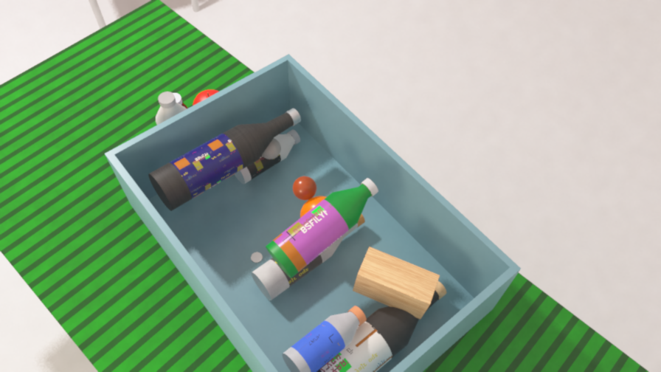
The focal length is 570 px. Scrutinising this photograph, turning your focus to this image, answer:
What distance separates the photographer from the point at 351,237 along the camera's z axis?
110.0 centimetres

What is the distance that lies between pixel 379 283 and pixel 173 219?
44.4 cm

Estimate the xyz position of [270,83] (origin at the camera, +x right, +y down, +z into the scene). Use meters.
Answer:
(-0.121, -0.205, 1.143)

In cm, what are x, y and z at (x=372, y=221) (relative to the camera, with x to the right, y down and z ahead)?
(8.3, 6.9, 112.1)

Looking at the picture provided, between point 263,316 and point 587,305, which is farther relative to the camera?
point 587,305

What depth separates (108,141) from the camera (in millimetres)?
1219

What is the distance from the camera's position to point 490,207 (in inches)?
74.73

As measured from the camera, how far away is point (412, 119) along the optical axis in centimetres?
210.0

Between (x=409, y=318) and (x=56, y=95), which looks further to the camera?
(x=56, y=95)

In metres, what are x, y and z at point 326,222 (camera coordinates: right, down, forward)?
(-0.007, 0.059, 0.914)

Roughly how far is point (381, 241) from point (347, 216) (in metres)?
0.195

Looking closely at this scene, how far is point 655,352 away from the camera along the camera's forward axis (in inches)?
64.50

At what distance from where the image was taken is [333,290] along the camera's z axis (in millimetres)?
1039

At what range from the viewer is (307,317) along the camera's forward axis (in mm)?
1010

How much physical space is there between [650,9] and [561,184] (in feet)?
3.618

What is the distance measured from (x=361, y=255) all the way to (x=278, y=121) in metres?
0.299

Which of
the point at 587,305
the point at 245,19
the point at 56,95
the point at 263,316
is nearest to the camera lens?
the point at 263,316

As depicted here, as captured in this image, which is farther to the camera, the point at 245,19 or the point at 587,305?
the point at 245,19

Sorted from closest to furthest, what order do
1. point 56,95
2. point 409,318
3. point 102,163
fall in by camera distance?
point 409,318 → point 102,163 → point 56,95

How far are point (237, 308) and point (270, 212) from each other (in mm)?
203

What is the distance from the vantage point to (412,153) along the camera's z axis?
2.013 m

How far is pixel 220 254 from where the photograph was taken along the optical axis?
3.523 feet

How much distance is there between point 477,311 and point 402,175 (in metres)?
0.264
